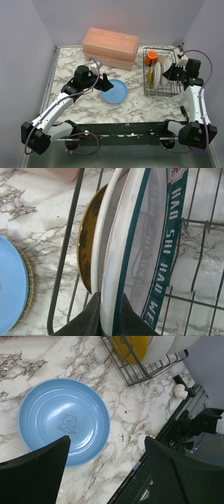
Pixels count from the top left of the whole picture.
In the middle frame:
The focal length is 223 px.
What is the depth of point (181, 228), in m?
0.33
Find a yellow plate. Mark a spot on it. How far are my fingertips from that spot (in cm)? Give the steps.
Where the fingertips would meet: at (111, 297), depth ≈ 14.9 cm
Yellow plate: at (85, 238), depth ≈ 24.2 cm
Ahead = object depth - fingertip depth = 24.2 - 14.9 = 9.3 cm
Right of the fingertips ≈ -3.2 cm
Down from the fingertips ≈ -5.1 cm
Straight-line distance = sqrt(ahead^2 + right^2 + down^2) = sqrt(9.3^2 + (-3.2)^2 + (-5.1)^2) = 11.1 cm
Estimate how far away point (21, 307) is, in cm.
38.0
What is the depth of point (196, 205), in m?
0.33
